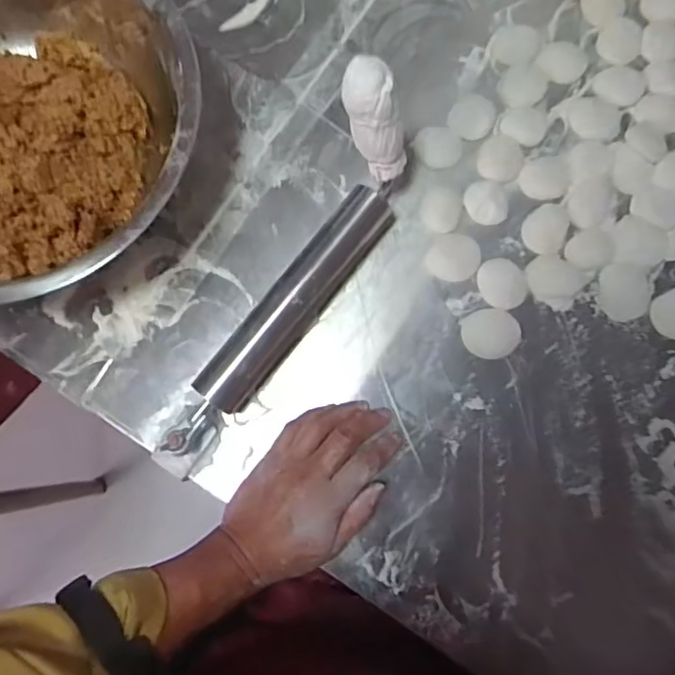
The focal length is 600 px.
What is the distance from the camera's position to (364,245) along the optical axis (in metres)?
0.470

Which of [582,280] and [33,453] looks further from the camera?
[33,453]

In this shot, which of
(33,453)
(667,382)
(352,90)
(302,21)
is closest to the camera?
(352,90)

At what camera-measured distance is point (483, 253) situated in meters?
0.470

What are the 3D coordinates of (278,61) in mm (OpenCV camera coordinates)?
(-51, -237, 515)

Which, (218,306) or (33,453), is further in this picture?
(33,453)

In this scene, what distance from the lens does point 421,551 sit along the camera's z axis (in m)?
0.444

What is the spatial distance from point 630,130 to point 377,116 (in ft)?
0.751

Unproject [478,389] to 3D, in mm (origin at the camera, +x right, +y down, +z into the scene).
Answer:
(107, 40, 454)

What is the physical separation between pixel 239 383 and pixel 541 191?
28.3cm

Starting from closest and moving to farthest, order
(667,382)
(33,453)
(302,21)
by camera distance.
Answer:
(667,382) → (302,21) → (33,453)

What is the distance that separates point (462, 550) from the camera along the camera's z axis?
44.1 cm

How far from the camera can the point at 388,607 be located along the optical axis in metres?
0.438

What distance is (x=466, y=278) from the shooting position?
466mm

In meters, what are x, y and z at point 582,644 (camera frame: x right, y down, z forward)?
(0.175, 0.220, 0.428)

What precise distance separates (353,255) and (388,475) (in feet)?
0.563

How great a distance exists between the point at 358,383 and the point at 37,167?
0.297 meters

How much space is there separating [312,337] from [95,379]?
174 mm

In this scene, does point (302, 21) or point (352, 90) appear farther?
point (302, 21)

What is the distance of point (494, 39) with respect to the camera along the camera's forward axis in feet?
1.667

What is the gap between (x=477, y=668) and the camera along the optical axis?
42.4 centimetres

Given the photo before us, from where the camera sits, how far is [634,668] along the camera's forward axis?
423mm

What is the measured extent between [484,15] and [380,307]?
273mm
